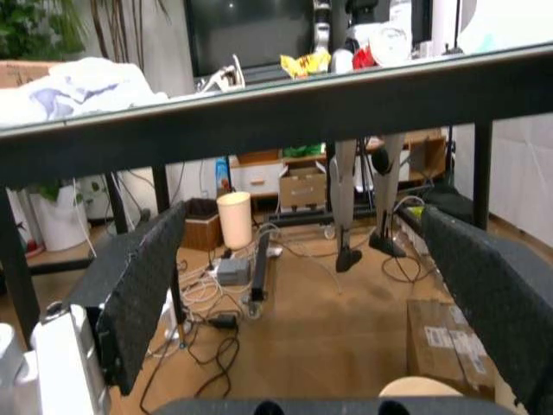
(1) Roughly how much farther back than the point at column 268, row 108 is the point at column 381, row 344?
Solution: 87 cm
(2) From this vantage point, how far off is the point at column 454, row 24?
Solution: 213 cm
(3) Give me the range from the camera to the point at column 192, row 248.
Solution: 211 cm
